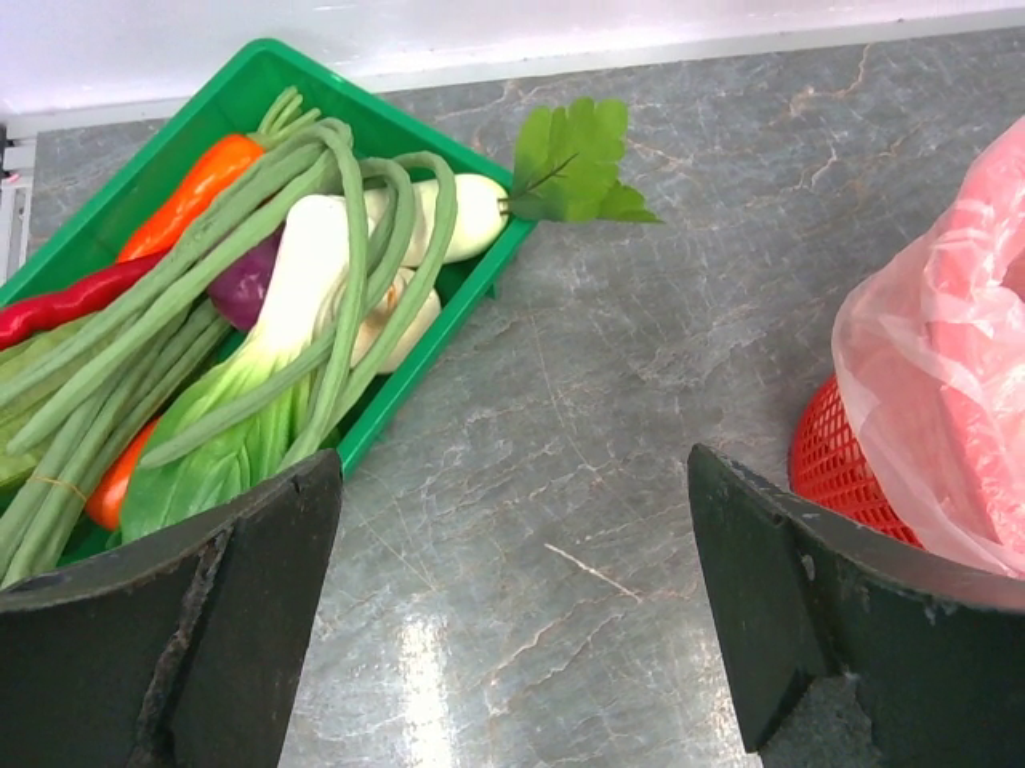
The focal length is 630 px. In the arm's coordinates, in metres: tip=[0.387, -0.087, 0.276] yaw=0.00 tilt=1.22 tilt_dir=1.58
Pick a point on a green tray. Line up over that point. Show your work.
Green tray: at (233, 103)
Spot straight below the gripper: (520, 558)
Gap right in the picture ≈ -0.201 m
Gap up in the picture ≈ 0.305 m
Picture right, in the arm's axes = (cos(yaw), sin(yaw)) = (cos(0.00), sin(0.00)) = (1.000, 0.000)
Picture up, in the arm's axes = (-sin(yaw), cos(yaw)) = (0.000, 1.000)
Move = gap right × picture right + gap up × picture up = -0.201 × (1.000, 0.000) + 0.305 × (0.000, 1.000) = (-0.201, 0.305) m
Goal = tip + move = (0.387, -0.087) + (-0.201, 0.305) = (0.186, 0.218) m
Length of the move = √((-0.201)² + 0.305²) = 0.365 m
Already lined up (within 0.02 m)? 0.365 ≥ 0.02, so no
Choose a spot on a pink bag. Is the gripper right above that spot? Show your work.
Pink bag: at (931, 332)
Spot straight below the gripper: (520, 558)
Gap right in the picture ≈ 0.141 m
Gap up in the picture ≈ 0.056 m
Picture right, in the arm's axes = (cos(yaw), sin(yaw)) = (cos(0.00), sin(0.00)) = (1.000, 0.000)
Picture up, in the arm's axes = (-sin(yaw), cos(yaw)) = (0.000, 1.000)
Move = gap right × picture right + gap up × picture up = 0.141 × (1.000, 0.000) + 0.056 × (0.000, 1.000) = (0.141, 0.056) m
Goal = tip + move = (0.387, -0.087) + (0.141, 0.056) = (0.528, -0.031) m
Length of the move = √(0.141² + 0.056²) = 0.152 m
Lined up (within 0.02 m)? 0.152 ≥ 0.02, so no
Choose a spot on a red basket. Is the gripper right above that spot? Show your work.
Red basket: at (830, 476)
Spot straight below the gripper: (520, 558)
Gap right in the picture ≈ 0.171 m
Gap up in the picture ≈ 0.038 m
Picture right, in the arm's axes = (cos(yaw), sin(yaw)) = (cos(0.00), sin(0.00)) = (1.000, 0.000)
Picture up, in the arm's axes = (-sin(yaw), cos(yaw)) = (0.000, 1.000)
Move = gap right × picture right + gap up × picture up = 0.171 × (1.000, 0.000) + 0.038 × (0.000, 1.000) = (0.171, 0.038) m
Goal = tip + move = (0.387, -0.087) + (0.171, 0.038) = (0.558, -0.049) m
Length of the move = √(0.171² + 0.038²) = 0.175 m
Lined up (within 0.02 m)? 0.175 ≥ 0.02, so no
